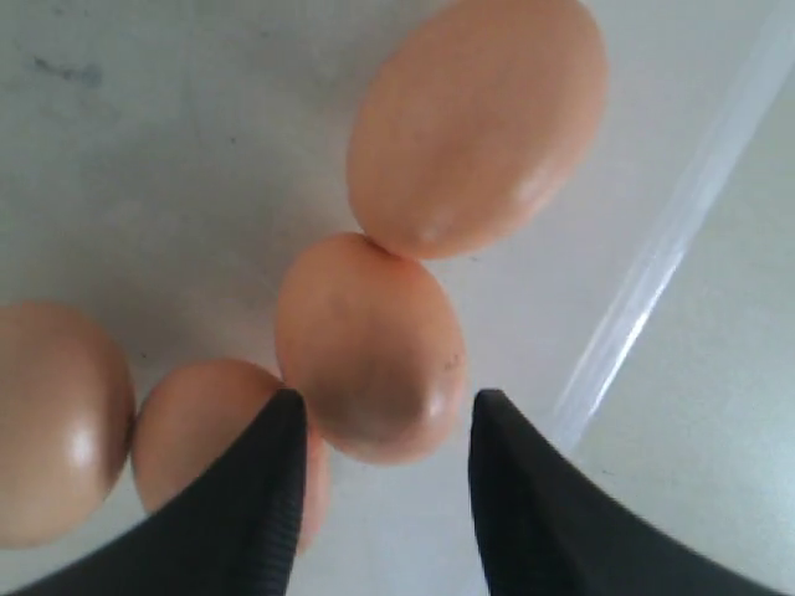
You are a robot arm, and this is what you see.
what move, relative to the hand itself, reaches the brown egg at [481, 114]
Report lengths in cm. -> right 1.6, then up 6.0, then forward 0.8
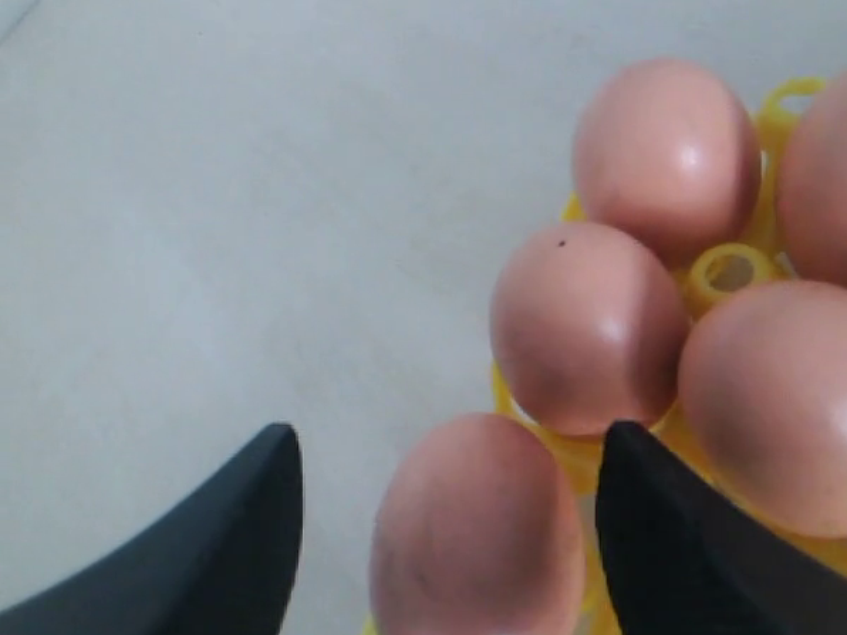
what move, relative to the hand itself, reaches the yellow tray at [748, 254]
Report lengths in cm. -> right 6.5, then up 2.5, then forward 4.3
